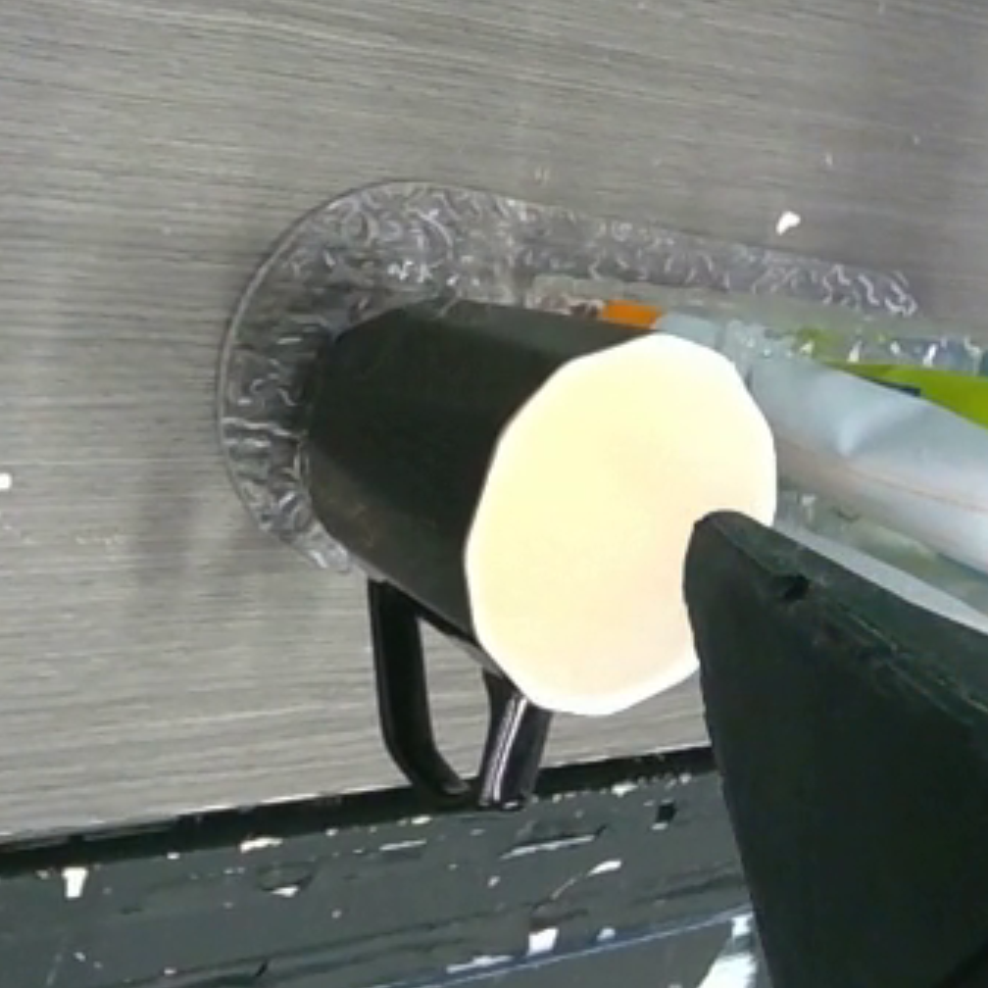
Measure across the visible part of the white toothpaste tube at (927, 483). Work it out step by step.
True span ≈ 3.1 cm
Edges: (907, 537), (954, 416)
Span in the image = √((954 − 907)² + (537 − 416)²) = 130 px
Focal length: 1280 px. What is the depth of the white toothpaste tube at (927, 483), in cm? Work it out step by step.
Distance = focal length × true span ÷ span in the image = 1280 × 3.1 ÷ 130 = 30.5 cm
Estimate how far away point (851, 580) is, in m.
0.11
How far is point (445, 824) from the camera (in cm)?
41.4
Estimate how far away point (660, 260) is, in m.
0.41
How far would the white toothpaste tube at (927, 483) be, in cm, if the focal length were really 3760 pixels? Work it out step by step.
Distance = focal length × true span ÷ span in the image = 3760 × 3.1 ÷ 130 = 89.7 cm
